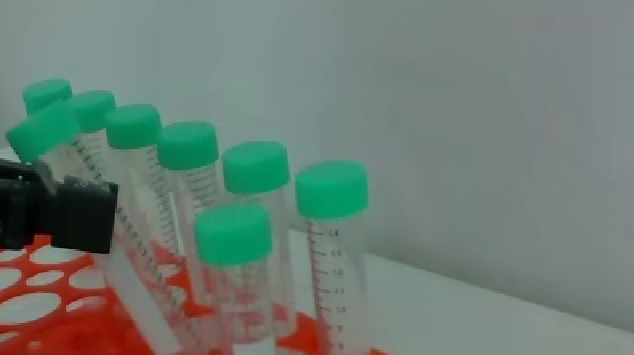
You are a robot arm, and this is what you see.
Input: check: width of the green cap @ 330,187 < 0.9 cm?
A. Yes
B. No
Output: B
